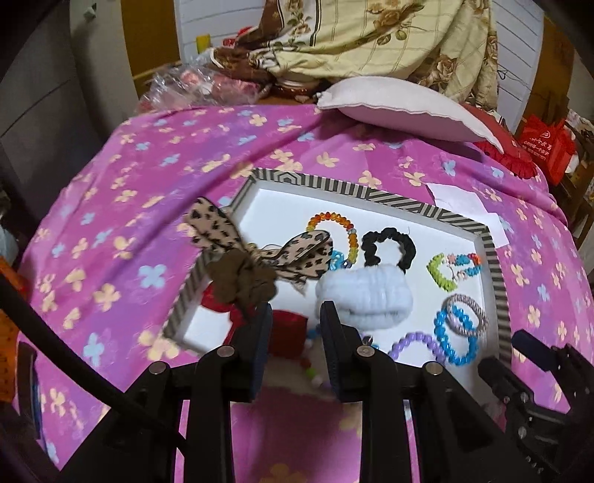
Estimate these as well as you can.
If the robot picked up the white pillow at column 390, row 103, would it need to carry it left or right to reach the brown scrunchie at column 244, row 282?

left

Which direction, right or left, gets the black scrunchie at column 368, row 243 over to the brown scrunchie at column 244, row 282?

left

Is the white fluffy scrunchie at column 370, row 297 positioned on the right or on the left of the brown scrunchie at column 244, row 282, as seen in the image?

right

